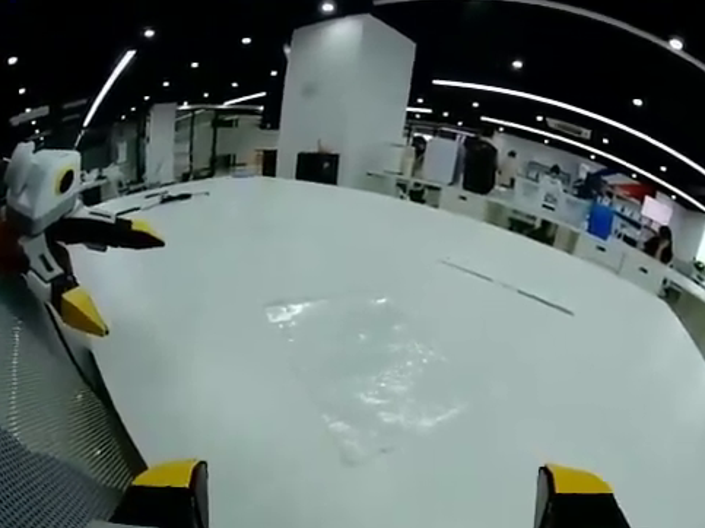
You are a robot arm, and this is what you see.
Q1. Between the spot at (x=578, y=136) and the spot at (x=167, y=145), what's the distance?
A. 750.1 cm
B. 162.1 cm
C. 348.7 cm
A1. A

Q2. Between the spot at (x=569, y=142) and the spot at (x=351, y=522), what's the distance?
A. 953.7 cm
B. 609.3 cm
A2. B

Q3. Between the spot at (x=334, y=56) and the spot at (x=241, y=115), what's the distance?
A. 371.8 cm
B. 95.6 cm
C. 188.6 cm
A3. A

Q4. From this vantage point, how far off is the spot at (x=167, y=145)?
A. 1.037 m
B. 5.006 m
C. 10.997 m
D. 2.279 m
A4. B

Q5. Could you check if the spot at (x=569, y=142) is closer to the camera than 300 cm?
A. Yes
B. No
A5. B

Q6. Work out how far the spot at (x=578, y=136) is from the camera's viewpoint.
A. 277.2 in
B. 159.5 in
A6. B

